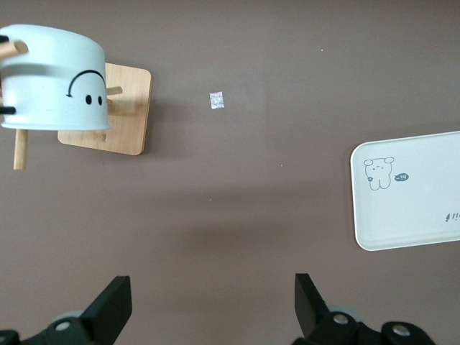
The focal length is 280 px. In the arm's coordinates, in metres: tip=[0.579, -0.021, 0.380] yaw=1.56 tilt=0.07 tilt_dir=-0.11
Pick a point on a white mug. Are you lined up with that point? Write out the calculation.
White mug: pixel (53, 84)
Where the gripper would land: (228, 178)
Offset right in the image ≈ -0.141 m
Offset up in the image ≈ 0.130 m
Image right, in the arm's axes = (cos(yaw), sin(yaw)) = (cos(1.56), sin(1.56)) = (0.011, 1.000)
Image up, in the arm's axes = (-sin(yaw), cos(yaw)) = (-1.000, 0.011)
Move = offset right × image right + offset up × image up = -0.141 × (0.011, 1.000) + 0.130 × (-1.000, 0.011) = (-0.132, -0.140) m
New position = tip + move = (0.579, -0.021) + (-0.132, -0.140) = (0.447, -0.161) m
Distance to move = √((-0.132)² + (-0.140)²) = 0.192 m
Lined up (within 0.02 m)? 0.192 ≥ 0.02, so no
